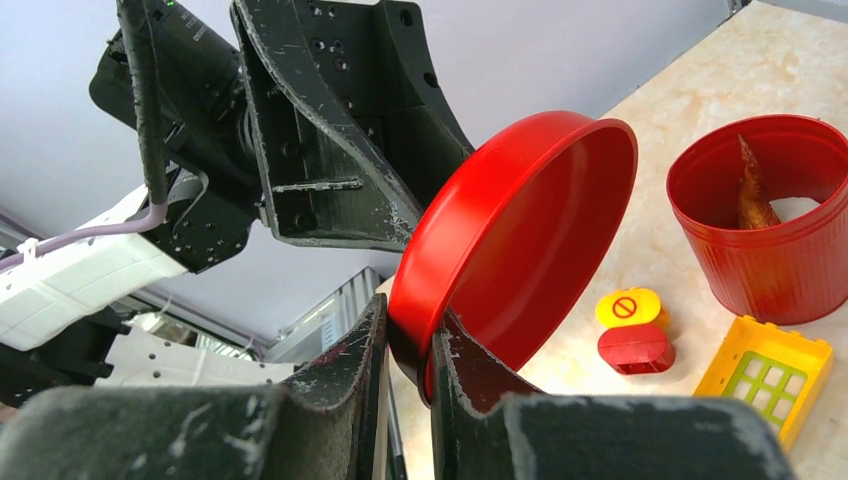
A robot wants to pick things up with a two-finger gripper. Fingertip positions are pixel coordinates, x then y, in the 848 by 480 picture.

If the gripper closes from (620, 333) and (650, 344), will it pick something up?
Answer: No

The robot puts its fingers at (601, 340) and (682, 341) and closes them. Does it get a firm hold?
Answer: Yes

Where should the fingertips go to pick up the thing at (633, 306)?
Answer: [[598, 333], [676, 330]]

